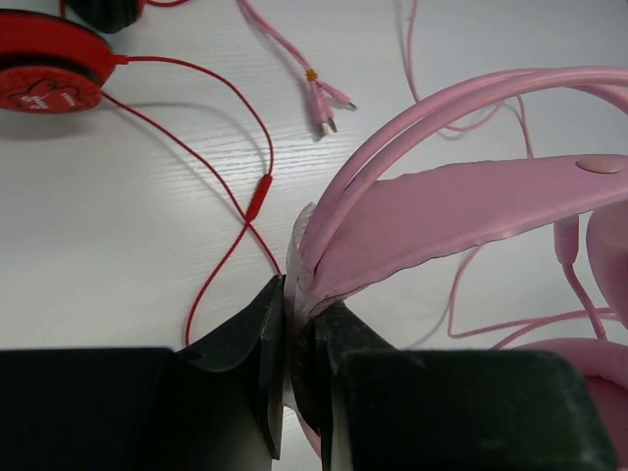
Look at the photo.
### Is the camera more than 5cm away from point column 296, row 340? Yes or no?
Yes

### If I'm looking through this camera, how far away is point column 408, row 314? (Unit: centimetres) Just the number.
40.0

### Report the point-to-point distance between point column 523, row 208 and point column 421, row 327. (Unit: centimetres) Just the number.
31.4

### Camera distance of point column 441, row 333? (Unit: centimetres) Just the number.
41.6

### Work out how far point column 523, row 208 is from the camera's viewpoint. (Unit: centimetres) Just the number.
11.2

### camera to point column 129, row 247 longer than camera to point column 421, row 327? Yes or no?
No

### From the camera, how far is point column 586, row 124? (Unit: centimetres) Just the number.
53.9

